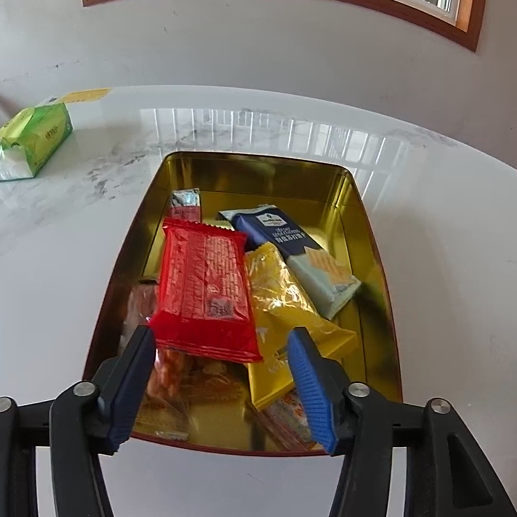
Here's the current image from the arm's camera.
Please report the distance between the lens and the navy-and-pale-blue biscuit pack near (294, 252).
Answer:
21.0 centimeters
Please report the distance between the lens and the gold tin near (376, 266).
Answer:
18.4 centimeters
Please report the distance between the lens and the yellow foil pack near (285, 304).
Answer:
16.6 centimeters
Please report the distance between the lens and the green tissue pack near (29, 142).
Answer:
31.5 centimeters
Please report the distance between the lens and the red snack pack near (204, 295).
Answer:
15.4 centimeters
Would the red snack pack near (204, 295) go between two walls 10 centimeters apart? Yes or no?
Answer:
yes
